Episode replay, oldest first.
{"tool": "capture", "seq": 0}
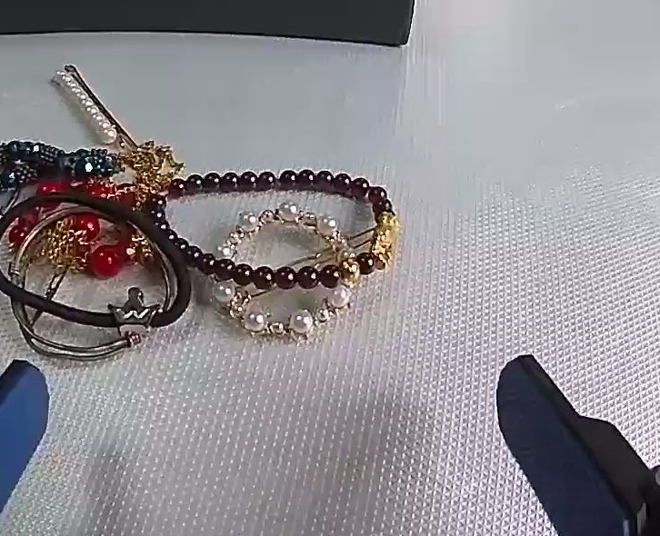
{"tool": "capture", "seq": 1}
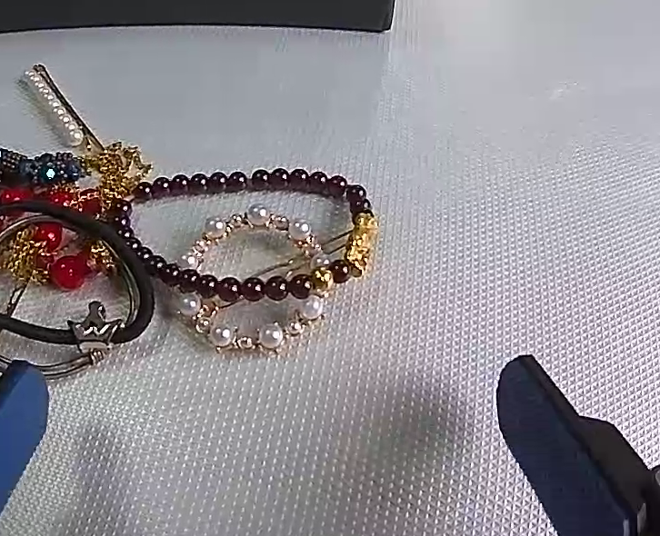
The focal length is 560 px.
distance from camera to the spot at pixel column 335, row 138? Approximately 6.9 in.
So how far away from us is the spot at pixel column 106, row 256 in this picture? Approximately 5.3 in.
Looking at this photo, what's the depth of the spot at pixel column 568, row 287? Approximately 5.8 in.
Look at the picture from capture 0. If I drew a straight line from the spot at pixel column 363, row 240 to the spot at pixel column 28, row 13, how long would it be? Approximately 7.7 in.
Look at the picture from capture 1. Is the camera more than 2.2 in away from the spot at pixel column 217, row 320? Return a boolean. True
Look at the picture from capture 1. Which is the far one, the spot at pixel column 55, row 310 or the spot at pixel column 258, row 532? The spot at pixel column 55, row 310.
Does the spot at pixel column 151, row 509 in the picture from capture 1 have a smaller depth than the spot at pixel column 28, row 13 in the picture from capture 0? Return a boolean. True
